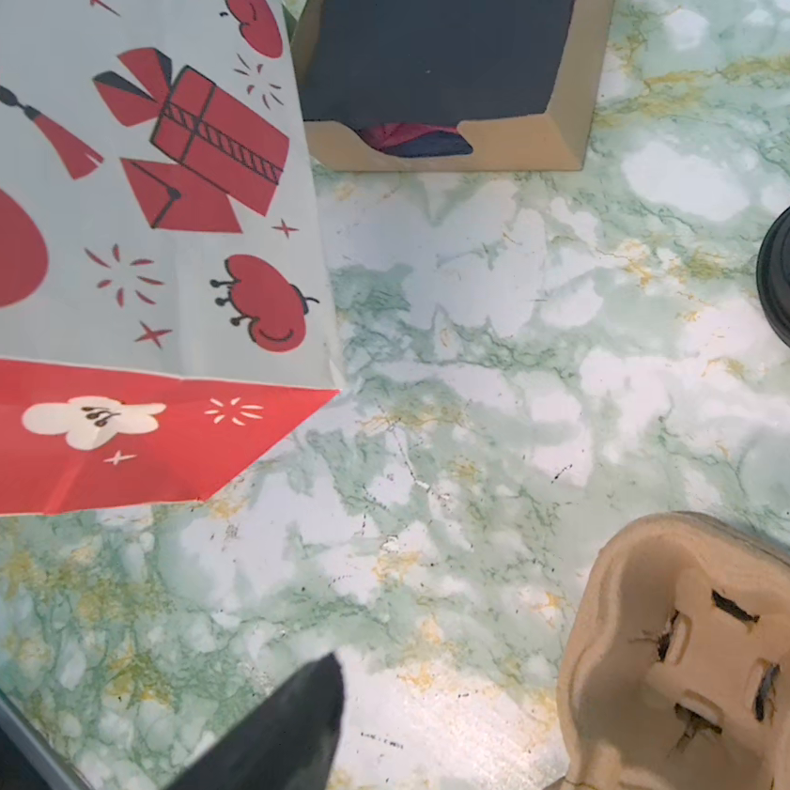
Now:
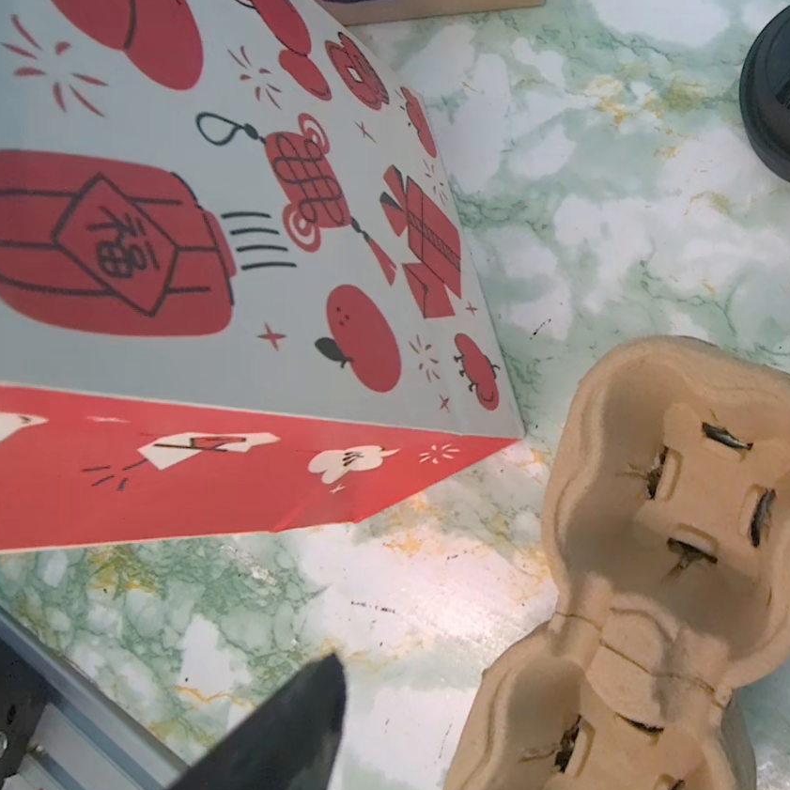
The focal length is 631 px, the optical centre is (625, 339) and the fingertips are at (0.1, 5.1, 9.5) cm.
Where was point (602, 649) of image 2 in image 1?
out of view
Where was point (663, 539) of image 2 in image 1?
[670, 704]
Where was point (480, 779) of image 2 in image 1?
out of view
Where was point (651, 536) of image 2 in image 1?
[659, 699]
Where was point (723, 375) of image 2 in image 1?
[734, 561]
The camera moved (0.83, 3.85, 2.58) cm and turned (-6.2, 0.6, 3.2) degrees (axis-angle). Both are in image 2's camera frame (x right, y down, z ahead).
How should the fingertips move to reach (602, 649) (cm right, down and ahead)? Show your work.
Match in image 1: out of view, so can't triangulate
Depth ≈ 22.1 cm
Right of the camera ≈ -0.8 cm
Down from the camera ≈ 10.2 cm
From the fingertips = (right, down, depth) − fingertips = (-0.8, 10.2, 22.1) − (0.1, 5.1, 9.5) = (-0.9, 5.1, 12.6) cm
Between the fingers? no
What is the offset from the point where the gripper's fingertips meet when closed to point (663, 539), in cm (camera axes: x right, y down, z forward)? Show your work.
Match in image 1: (670, 704)
Lens distortion: small, but non-square pixels can throw off triangulation
Depth ≈ 26.2 cm
Right of the camera ≈ 1.6 cm
Down from the camera ≈ 7.8 cm
From the fingertips = (right, down, depth) − fingertips = (1.6, 7.8, 26.2) − (0.1, 5.1, 9.5) = (1.5, 2.7, 16.7) cm
Between the fingers? no
